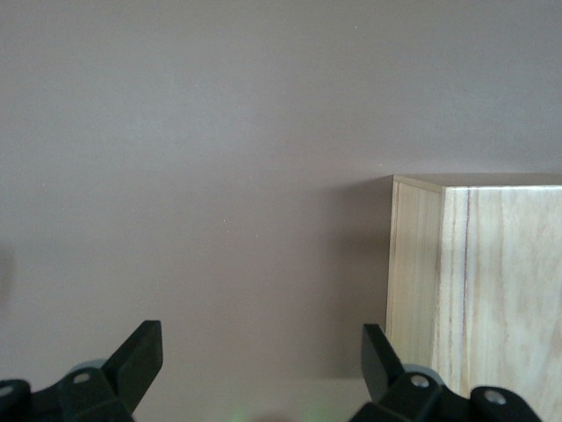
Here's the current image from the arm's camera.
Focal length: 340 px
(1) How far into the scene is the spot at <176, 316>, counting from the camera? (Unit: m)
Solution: approx. 0.670 m
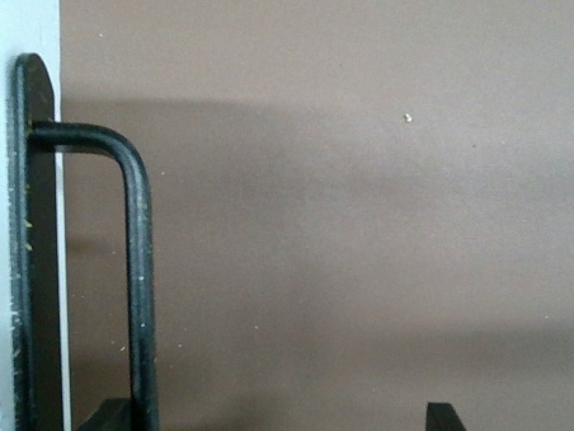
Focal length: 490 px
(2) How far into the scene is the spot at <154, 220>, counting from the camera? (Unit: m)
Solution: approx. 0.298 m
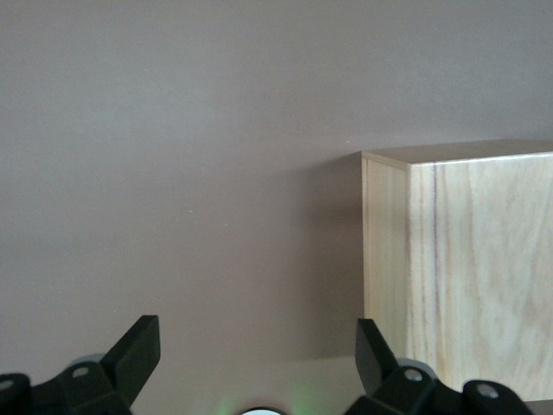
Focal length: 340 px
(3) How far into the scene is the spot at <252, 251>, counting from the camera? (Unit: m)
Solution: approx. 0.618 m
